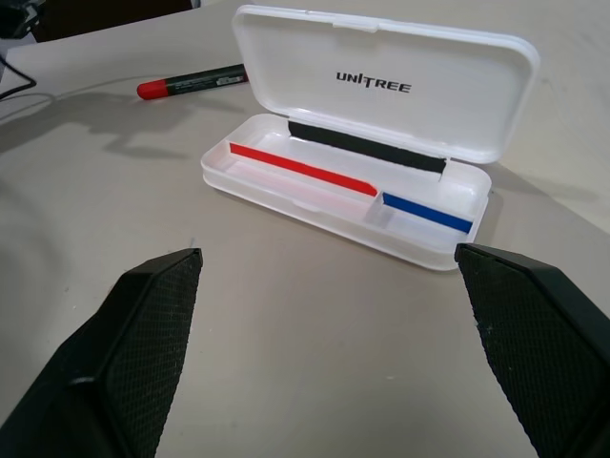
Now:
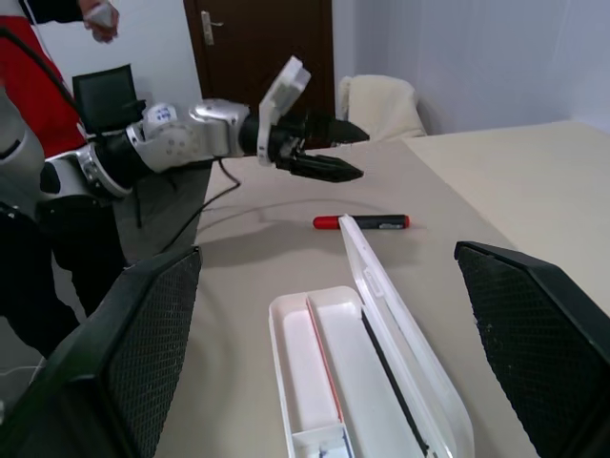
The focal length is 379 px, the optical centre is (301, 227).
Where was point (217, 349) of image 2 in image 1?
[33, 255]
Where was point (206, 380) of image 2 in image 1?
[20, 291]
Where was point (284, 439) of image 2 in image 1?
hidden
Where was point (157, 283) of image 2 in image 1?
on the gripper
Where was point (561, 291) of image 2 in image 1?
on the gripper
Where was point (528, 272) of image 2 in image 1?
on the gripper
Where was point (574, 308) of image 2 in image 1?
on the gripper
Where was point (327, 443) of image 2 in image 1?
hidden
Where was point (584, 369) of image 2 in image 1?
on the gripper
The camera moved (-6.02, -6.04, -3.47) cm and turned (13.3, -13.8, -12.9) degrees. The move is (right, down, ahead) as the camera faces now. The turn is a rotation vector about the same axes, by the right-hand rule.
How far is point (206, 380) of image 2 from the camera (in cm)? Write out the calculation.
In image 1: (20, 291)
Lens distortion: small
Corrected for the turn = (20, 291) rotated by (-13.3, 13.8, 12.9) degrees = (117, 320)
Disparity in x = 117 - 206 = -89 px
Pixels from centre = 117 - 301 = -184 px
Depth = (focal length * move right - pixels from centre * move ahead) / disparity = (379 * (-6.02) - (-184) * (-3.47)) / (-89) = (-2281.58 - 638.48) / (-89) = -2920.06 / (-89) = 32.8 cm
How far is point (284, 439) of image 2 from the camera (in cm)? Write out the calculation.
In image 1: hidden, so can't triangulate
Depth ~ 27.2 cm
